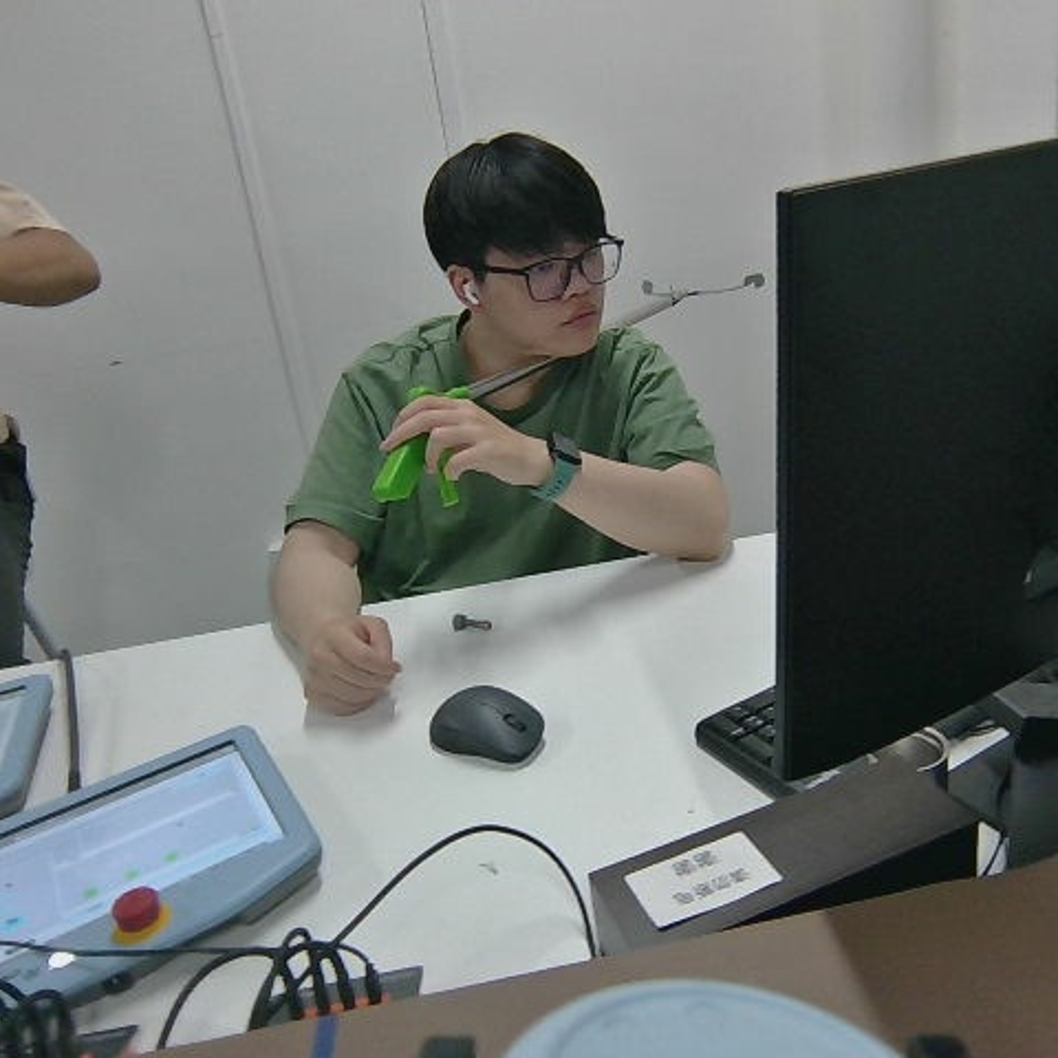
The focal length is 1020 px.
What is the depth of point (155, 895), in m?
0.670
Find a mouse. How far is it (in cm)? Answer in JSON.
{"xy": [483, 721], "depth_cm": 85.6}
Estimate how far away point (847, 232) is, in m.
0.449
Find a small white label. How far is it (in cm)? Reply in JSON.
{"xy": [719, 871], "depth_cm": 60.2}
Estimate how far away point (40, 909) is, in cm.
70.5
